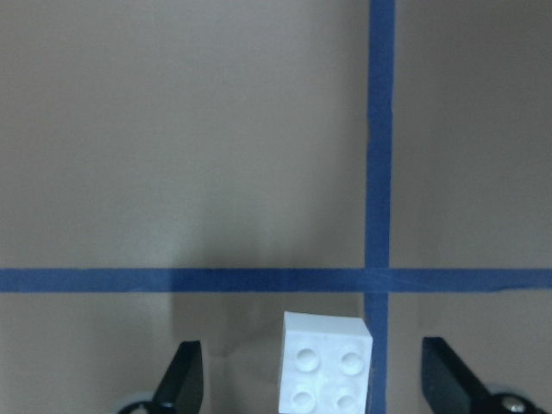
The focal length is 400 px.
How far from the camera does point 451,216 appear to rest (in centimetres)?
16.3

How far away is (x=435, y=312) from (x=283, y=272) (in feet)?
0.214

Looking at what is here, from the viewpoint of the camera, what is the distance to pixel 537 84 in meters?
0.158

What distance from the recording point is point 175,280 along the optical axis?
16.4 centimetres

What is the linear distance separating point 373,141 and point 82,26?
0.123m

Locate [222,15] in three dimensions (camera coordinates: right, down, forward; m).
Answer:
(-0.021, -0.075, 0.155)

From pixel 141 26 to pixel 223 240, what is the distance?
0.090 m

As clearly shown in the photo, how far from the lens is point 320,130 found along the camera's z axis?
159 mm

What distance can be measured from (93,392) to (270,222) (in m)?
0.103

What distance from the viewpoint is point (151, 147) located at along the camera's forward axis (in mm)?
159

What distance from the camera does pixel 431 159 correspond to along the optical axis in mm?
161

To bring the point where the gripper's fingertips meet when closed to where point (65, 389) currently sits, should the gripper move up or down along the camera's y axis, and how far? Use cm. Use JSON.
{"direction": "down", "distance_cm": 1.9}

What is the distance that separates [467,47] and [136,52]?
0.130m

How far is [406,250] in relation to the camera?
16.4cm

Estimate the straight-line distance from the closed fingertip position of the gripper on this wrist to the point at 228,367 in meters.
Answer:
0.035

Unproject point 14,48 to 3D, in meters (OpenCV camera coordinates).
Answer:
(-0.103, -0.063, 0.155)

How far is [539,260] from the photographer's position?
0.540 ft

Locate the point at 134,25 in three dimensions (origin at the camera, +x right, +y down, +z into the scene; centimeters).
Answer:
(-5.6, -7.1, 15.5)

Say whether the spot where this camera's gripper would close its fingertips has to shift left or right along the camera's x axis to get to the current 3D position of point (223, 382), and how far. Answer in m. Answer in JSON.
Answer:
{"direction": "left", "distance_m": 0.035}

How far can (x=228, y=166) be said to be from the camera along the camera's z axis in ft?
0.526

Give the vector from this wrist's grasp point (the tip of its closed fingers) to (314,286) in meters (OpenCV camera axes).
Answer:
(0.002, -0.025, 0.004)
